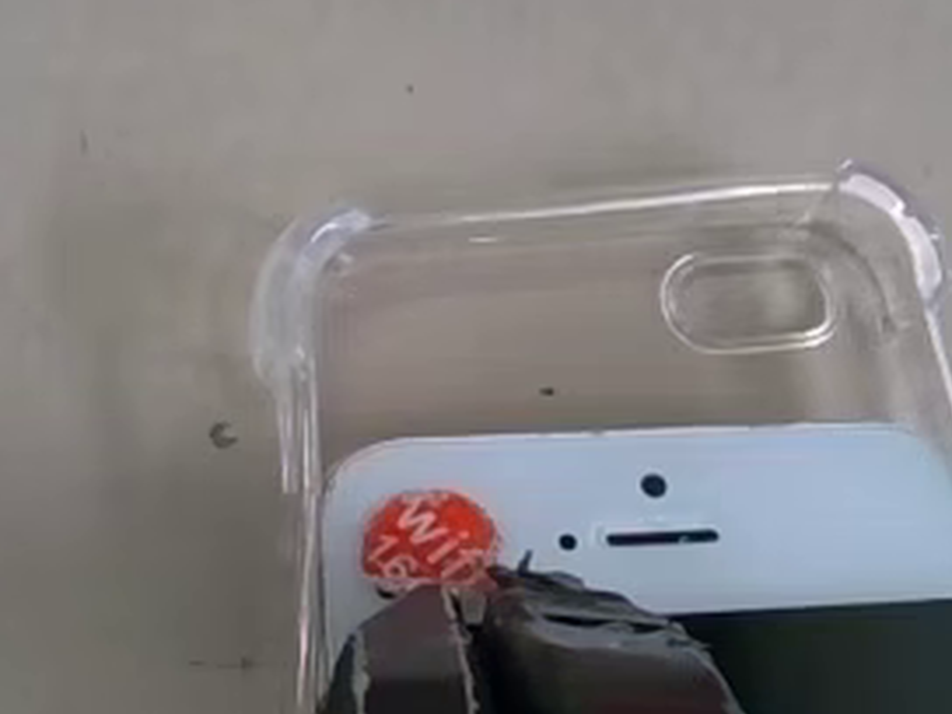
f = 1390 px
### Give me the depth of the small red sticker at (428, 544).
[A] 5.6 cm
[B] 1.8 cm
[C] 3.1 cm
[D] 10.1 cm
D

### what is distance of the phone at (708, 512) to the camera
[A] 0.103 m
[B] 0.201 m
A

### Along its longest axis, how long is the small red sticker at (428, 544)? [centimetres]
1.0 cm

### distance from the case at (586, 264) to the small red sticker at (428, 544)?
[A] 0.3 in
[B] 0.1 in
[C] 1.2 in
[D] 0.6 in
C

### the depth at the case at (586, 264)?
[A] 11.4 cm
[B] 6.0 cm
A

